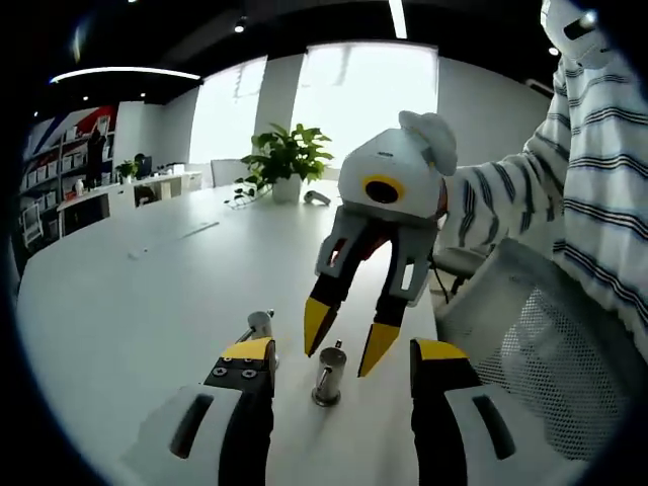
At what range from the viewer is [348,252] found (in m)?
0.17

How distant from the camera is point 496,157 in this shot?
181.3 centimetres

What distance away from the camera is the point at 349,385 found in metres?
0.18

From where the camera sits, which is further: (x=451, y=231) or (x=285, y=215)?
(x=285, y=215)

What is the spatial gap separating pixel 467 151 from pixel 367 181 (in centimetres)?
252.1

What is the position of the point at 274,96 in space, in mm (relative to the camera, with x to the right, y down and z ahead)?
(-886, -2098, 2354)

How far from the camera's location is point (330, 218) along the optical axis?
741 mm

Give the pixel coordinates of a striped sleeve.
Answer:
[529, 186]

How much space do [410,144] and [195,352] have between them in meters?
0.28

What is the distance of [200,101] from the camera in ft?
9.15

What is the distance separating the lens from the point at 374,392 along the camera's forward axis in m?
0.17

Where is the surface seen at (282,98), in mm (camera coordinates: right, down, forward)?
(-754, -2018, 2334)

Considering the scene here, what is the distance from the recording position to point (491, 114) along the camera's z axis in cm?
165.6

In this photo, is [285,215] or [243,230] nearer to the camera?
[243,230]

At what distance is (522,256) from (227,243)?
540 millimetres

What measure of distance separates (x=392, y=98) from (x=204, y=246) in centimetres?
252.8

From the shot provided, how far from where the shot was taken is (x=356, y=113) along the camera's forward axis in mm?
2200

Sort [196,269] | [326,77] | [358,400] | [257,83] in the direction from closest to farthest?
[358,400] < [196,269] < [326,77] < [257,83]
